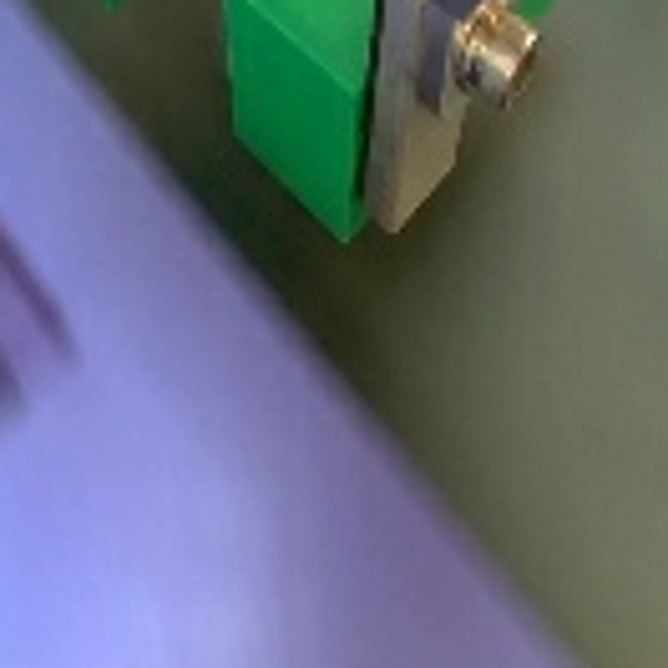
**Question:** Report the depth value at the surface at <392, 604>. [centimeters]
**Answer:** 10.2cm from the camera.

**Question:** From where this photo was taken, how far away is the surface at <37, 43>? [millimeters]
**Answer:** Depth: 140mm.

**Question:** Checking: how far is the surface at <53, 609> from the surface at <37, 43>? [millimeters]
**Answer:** About 79mm apart.

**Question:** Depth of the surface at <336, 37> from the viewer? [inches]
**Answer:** It's roughly 5.2in from the lens.

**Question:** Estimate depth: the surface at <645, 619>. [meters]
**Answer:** Looks like 0.159m.

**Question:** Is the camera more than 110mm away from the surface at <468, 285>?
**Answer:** yes

